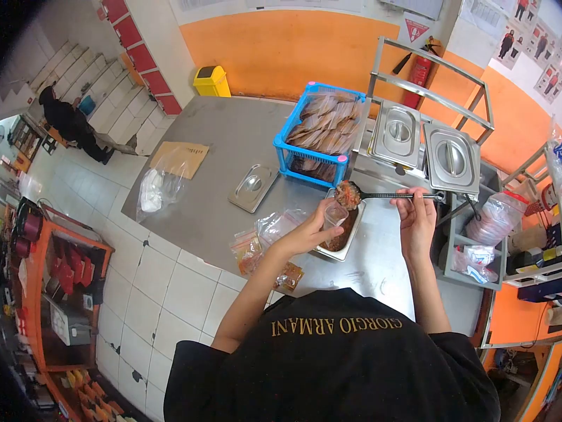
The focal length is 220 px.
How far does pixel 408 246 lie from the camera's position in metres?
0.314

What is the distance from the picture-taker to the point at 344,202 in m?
0.343

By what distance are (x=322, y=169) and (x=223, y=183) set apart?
349 mm

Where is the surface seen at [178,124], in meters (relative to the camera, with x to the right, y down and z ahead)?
(-0.508, -0.416, 0.904)

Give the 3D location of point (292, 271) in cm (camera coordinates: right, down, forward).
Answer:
(3.1, 17.1, 59.5)

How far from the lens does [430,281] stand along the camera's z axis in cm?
28.5

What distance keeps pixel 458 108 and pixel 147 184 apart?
3.407ft

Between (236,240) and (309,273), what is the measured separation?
24.0cm

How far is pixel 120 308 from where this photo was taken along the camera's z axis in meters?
1.386

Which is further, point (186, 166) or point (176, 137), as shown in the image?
point (176, 137)

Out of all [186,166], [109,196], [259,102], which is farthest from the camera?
[109,196]

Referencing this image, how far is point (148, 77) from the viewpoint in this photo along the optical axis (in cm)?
157.2

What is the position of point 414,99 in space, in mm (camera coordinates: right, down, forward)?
(1026, -883, 1278)

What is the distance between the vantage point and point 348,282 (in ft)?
1.912

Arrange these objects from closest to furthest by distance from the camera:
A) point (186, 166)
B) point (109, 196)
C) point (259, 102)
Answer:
point (186, 166) → point (259, 102) → point (109, 196)

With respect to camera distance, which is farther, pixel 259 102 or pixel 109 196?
pixel 109 196

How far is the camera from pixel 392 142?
43.9 cm

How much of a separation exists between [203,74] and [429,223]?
7.549 feet

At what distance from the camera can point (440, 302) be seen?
282 mm

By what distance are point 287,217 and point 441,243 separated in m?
0.515

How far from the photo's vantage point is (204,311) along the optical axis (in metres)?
1.393

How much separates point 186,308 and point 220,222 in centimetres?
113.1
